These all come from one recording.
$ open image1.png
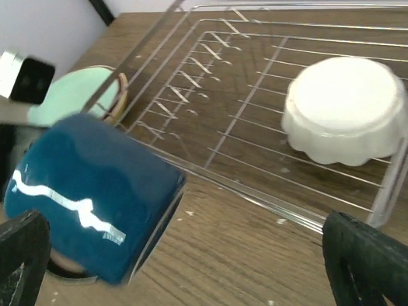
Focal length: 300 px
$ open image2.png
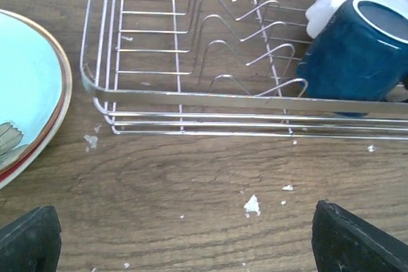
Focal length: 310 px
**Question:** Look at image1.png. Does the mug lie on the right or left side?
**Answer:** Left.

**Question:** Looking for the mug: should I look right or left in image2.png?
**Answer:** Right.

